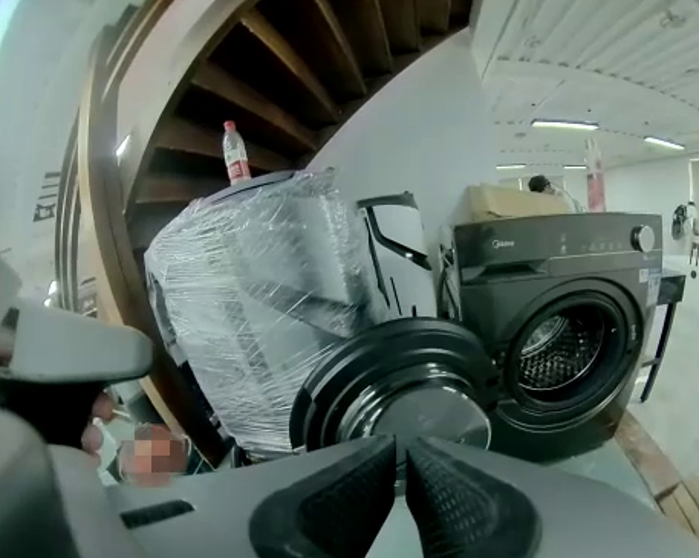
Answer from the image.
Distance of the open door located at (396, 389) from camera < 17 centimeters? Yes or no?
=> no
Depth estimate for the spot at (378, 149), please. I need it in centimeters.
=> 172.7 centimeters
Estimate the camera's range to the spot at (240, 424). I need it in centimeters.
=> 69.4 centimeters
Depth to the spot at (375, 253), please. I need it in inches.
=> 53.3 inches
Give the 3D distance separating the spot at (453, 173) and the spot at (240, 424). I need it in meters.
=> 2.013 meters
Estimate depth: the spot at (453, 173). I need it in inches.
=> 65.0 inches
